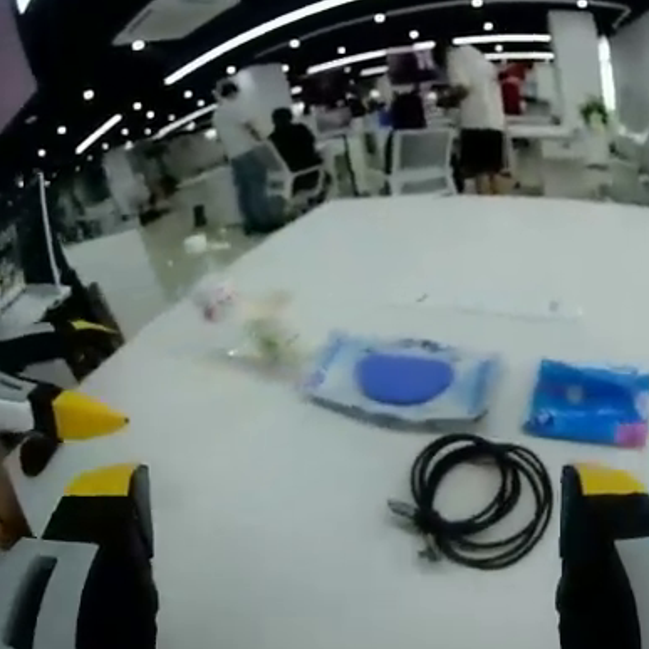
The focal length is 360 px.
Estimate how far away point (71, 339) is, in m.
0.252
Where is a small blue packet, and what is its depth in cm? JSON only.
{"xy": [586, 404], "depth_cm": 27.8}
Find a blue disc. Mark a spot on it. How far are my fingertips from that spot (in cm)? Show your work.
Where the fingertips would meet: at (382, 460), depth ≈ 12.8 cm
Blue disc: at (396, 379), depth ≈ 37.6 cm
Ahead = object depth − fingertip depth = 37.6 − 12.8 = 24.8 cm
Right of the fingertips ≈ 3.6 cm
Down from the fingertips ≈ 1.4 cm
Total distance = √(ahead² + right² + down²) = √(24.8² + 3.6² + 1.4²) = 25.1 cm
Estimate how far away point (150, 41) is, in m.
2.297
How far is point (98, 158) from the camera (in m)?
4.032
